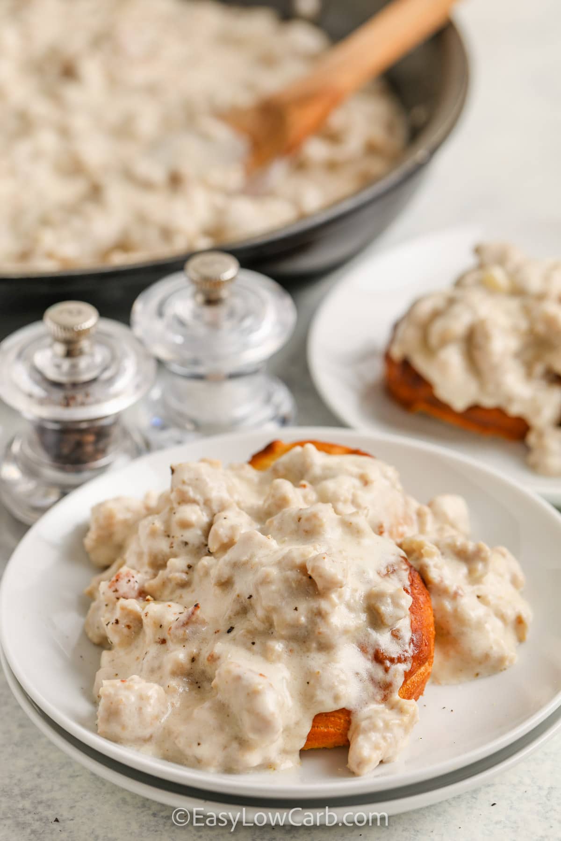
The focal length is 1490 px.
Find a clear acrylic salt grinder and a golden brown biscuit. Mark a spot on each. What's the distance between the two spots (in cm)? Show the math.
Clear acrylic salt grinder: at (213, 350), depth ≈ 57.7 cm
Golden brown biscuit: at (418, 617), depth ≈ 44.4 cm
Difference in the image plane ≈ 10.9 cm
Depth difference = 57.7 - 44.4 = 13.3 cm
Total distance = √(difference in the image plane² + depth difference²) = √(10.9² + 13.3²) = 17.2 cm
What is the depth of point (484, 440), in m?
0.599
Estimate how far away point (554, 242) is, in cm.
70.4
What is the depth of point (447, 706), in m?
0.451
